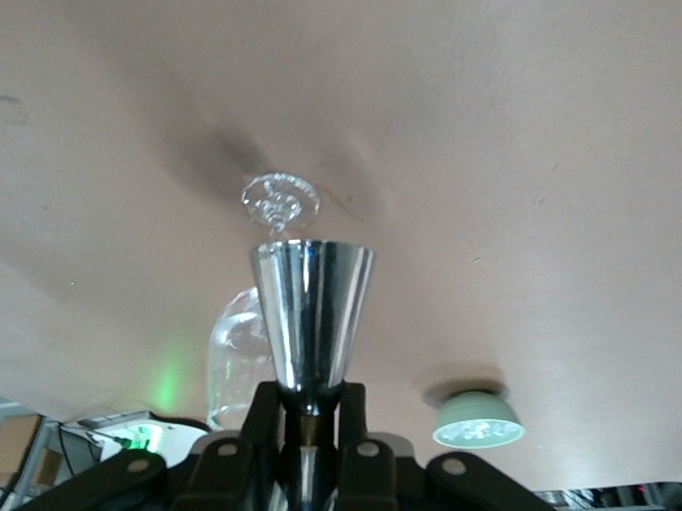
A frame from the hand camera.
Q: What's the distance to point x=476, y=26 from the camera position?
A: 0.312 m.
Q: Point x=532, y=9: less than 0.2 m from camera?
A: Nope.
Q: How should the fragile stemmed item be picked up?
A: Gently, by the stem, without squeezing hard.
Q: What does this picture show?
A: A black robot gripper is around a shiny metal jigger, with a clear stemmed glass behind it and a pale green bowl-shaped object off to the right against a plain, light surface.
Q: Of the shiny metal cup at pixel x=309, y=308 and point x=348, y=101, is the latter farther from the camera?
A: Yep.
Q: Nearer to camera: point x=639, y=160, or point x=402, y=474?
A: Point x=402, y=474.
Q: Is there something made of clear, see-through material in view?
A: Yes, there is a clear stemmed glass.
